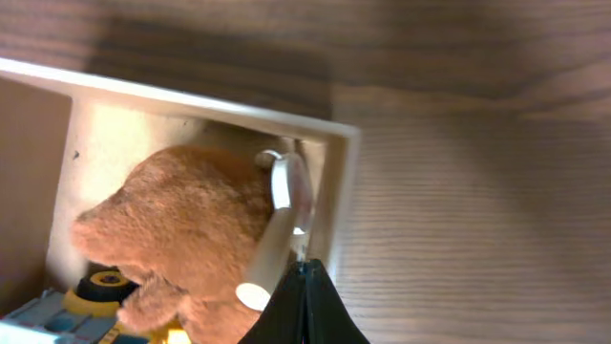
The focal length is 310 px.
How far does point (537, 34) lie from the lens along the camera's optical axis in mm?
223

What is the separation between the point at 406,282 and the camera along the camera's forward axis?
0.225 metres

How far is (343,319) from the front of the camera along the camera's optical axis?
0.063 meters

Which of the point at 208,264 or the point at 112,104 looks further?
the point at 112,104

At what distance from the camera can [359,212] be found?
0.223 metres

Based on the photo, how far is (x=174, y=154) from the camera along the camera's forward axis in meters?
0.149

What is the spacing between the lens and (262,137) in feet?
0.718

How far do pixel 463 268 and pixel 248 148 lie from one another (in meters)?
0.178

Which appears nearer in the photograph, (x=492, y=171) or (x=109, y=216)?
(x=109, y=216)

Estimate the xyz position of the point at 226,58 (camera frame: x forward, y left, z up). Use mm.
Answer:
(219, 54, 79)

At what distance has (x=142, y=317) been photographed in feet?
0.447

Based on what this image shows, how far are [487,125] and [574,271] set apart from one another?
12.6cm

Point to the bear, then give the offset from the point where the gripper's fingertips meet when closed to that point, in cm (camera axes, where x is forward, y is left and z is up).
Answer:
(177,229), offset (4.2, 5.5, 0.9)

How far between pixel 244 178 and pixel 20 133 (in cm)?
13.6

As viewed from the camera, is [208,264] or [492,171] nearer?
[208,264]

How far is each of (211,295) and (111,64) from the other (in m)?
0.178

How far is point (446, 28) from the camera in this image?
0.222 m

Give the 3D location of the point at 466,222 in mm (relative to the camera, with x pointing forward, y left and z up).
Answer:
(225, -119, -38)

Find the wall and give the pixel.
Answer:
[191,105]
